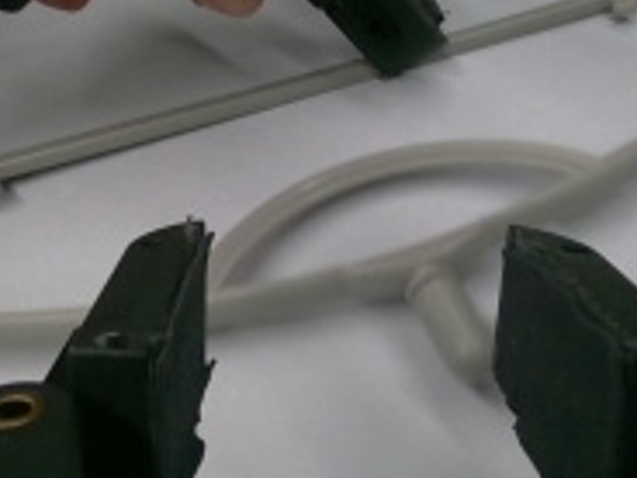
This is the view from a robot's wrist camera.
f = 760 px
quick q: the surface at column 261, row 445 under 10 inches from the cam? (Y/N) Y
depth from camera for the surface at column 538, row 98
Reply in plain English. Around 10.0 inches.
quick q: the surface at column 358, row 15 under 4.3 inches from the cam? (Y/N) N
In terms of depth, which comes first from the camera: the surface at column 344, row 129 or the surface at column 22, row 32? Reply in plain English. Looks like the surface at column 344, row 129.
Work out how far the surface at column 268, row 81 is from the camera's viewpoint. Reply in plain English. About 10.7 inches.
Report the depth value at the surface at column 299, row 129. Reply in plain English. Approximately 10.0 inches.
